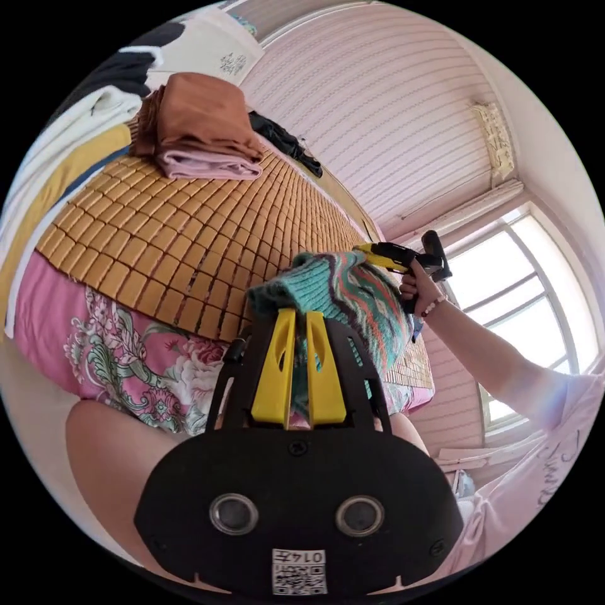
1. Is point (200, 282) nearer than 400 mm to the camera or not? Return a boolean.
True
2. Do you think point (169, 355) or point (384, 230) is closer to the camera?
Point (169, 355).
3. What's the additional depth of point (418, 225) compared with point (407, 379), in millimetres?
1478 mm.
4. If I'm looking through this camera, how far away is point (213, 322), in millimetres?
205 mm.
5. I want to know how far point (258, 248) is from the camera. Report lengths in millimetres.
316 mm.
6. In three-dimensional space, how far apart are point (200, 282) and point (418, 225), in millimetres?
2919 mm.
